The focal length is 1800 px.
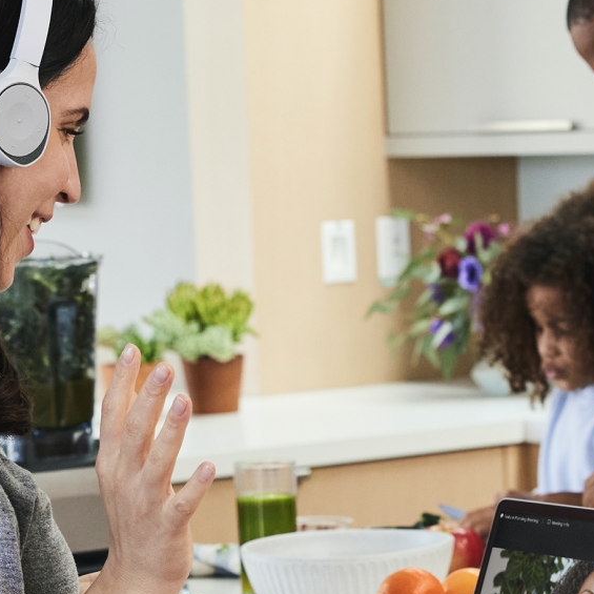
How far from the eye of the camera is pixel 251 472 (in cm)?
206

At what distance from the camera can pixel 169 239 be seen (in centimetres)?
384

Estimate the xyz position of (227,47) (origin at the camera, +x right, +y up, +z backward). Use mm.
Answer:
(-142, 511, -3751)

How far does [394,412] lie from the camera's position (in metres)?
3.51

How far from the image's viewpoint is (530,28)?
3.68 metres

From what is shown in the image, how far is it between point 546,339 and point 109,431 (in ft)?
5.16

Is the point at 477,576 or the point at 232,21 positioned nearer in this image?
the point at 477,576

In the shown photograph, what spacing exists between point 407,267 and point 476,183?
377 millimetres

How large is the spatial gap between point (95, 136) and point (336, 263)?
1.98 ft

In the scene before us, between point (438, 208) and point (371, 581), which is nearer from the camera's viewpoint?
point (371, 581)

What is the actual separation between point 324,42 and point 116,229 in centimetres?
61

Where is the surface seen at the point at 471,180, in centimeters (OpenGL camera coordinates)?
(40, 27, -415)

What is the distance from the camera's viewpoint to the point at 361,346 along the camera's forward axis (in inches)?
157

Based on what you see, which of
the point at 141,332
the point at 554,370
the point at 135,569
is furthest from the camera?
the point at 141,332

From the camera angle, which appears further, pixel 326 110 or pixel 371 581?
pixel 326 110

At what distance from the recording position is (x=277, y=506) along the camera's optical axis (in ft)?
6.70

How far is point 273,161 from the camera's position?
3.79 m

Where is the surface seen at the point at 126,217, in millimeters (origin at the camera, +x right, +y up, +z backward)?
(-369, 172, -3939)

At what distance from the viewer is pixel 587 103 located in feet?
11.8

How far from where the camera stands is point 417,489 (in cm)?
327

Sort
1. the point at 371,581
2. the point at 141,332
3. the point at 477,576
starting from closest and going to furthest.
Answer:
the point at 477,576
the point at 371,581
the point at 141,332

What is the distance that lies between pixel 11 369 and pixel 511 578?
395 mm

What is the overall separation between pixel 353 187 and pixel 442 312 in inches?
14.6
